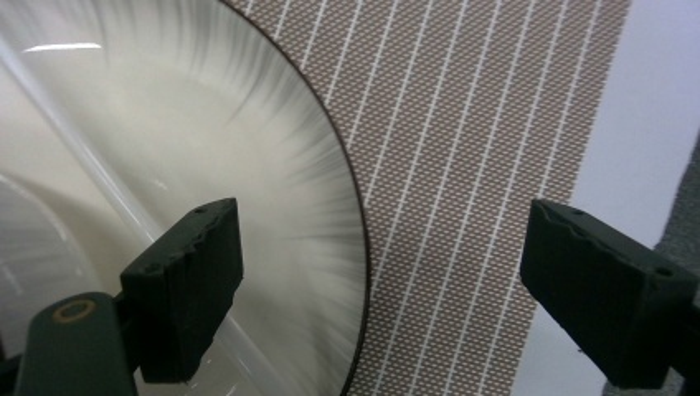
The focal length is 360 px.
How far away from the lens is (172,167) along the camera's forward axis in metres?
0.124

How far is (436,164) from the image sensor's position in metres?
0.136

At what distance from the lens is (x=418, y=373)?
13.5 cm

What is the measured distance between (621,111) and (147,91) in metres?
0.179

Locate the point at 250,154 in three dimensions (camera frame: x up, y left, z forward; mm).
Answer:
(15, 34, 122)

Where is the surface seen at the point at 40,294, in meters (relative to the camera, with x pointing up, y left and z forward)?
(-0.032, 0.100, 0.116)

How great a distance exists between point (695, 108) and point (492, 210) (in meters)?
0.095

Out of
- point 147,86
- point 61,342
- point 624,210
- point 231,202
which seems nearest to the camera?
point 61,342

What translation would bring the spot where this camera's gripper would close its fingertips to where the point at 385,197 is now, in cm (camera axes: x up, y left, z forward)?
(0.7, -0.5, 2.3)

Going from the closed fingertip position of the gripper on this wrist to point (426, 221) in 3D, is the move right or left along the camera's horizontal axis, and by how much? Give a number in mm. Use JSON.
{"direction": "right", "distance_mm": 21}

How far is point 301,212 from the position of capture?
12.1cm

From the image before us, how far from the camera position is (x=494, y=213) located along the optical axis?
0.138 meters

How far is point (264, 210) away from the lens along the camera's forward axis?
12.4cm

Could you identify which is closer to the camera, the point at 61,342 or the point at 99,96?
the point at 61,342

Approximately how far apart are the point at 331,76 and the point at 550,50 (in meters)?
0.087

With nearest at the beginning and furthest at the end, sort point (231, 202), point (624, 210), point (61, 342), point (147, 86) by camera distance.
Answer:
point (61, 342) < point (231, 202) < point (147, 86) < point (624, 210)

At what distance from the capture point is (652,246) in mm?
143

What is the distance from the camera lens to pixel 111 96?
122 millimetres

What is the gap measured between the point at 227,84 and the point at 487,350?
135mm

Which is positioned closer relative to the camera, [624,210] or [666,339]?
[666,339]

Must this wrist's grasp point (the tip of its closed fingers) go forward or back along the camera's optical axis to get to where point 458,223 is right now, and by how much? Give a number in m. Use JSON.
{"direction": "forward", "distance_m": 0.025}

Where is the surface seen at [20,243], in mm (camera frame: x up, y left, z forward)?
(-16, 112, 122)

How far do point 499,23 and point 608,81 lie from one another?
50 mm

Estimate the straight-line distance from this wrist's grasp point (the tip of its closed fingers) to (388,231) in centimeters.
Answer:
2.4

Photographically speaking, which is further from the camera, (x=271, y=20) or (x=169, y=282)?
(x=271, y=20)

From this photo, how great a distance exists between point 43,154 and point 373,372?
0.463 ft

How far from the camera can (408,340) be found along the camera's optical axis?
13.5 centimetres
